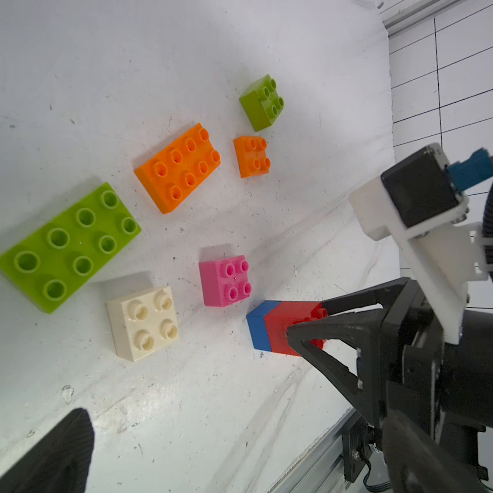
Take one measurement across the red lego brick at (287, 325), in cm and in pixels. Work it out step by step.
True size ≈ 4.8 cm
Endpoints: (271, 349), (306, 301)
Size in pixels = √((306 − 271)² + (349 − 301)²) = 59 px
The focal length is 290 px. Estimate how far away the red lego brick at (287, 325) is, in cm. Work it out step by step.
Distance = focal length × true size / size in pixels = 290 × 4.8 / 59 = 23.6 cm
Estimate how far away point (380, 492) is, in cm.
42.3
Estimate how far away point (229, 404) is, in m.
0.23
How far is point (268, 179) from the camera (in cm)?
28.9
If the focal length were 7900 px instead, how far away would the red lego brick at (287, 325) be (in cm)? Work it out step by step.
Distance = focal length × true size / size in pixels = 7900 × 4.8 / 59 = 642.7 cm
